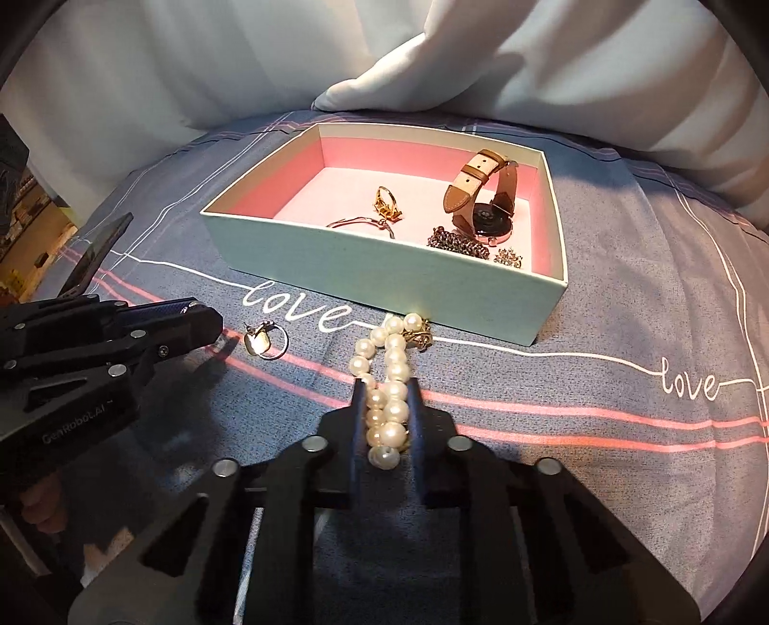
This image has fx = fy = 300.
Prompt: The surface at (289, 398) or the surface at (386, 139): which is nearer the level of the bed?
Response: surface at (289, 398)

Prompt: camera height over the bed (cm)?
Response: 12.5

